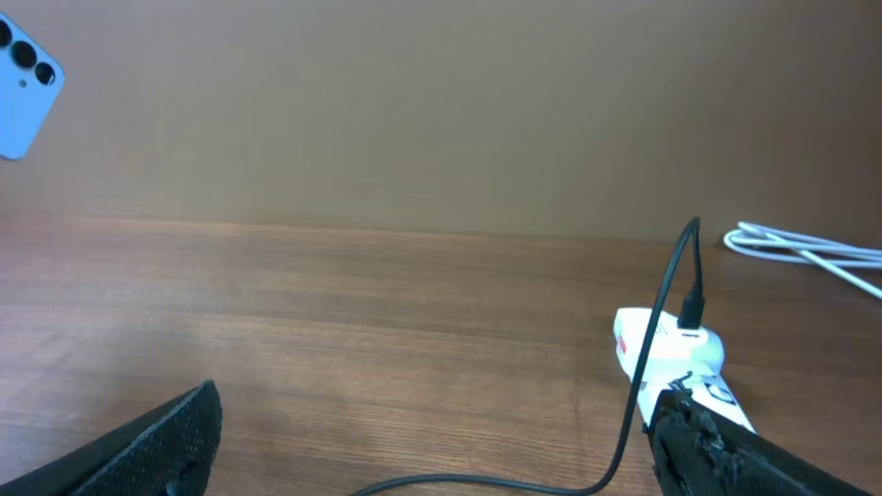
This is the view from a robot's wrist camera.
gripper-frame vertical shift to the phone: Up: 56 mm.
lateral correction for the phone: Left.
fingertip approach distance the phone: 203 mm.
